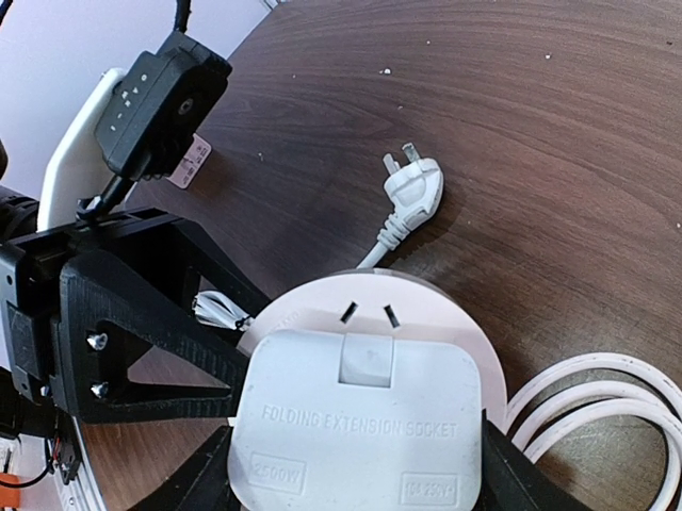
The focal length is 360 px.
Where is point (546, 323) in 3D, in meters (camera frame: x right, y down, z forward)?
(0.097, 0.034, 0.156)

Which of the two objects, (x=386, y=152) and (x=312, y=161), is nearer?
(x=386, y=152)

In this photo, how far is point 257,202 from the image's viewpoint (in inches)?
12.00

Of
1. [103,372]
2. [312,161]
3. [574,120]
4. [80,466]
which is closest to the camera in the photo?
[103,372]

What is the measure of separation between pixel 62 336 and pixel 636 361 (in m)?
0.232

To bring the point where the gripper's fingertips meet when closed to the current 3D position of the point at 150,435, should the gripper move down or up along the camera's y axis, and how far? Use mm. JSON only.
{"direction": "down", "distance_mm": 110}

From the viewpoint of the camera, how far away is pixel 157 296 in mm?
107

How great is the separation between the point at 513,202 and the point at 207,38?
22.34 inches

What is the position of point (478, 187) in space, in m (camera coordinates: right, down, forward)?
(0.079, -0.039, 0.203)

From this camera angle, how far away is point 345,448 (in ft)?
0.264

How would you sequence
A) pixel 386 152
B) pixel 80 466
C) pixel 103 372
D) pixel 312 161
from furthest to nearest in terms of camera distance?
pixel 80 466 > pixel 312 161 > pixel 386 152 > pixel 103 372

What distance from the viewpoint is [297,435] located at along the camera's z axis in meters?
0.082

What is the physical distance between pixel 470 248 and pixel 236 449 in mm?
158

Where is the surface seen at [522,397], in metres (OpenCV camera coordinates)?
(0.082, 0.067, 0.146)

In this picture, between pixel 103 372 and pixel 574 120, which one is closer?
pixel 103 372

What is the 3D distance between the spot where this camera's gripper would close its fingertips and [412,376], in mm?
27

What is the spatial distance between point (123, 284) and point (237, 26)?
609 millimetres

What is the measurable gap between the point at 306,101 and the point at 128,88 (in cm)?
25.5

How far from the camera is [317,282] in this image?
0.383 feet

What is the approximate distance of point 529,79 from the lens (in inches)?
8.39

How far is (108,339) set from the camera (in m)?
0.103

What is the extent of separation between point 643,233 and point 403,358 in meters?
0.150

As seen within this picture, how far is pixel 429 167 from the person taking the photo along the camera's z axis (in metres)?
0.193

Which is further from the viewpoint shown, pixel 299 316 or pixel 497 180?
pixel 497 180

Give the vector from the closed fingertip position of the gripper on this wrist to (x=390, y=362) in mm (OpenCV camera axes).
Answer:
(10, -25, 3)

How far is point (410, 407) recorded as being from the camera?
0.087 metres

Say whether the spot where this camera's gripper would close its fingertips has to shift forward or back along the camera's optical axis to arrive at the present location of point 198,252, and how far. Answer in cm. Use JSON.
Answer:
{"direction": "forward", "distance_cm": 5.6}
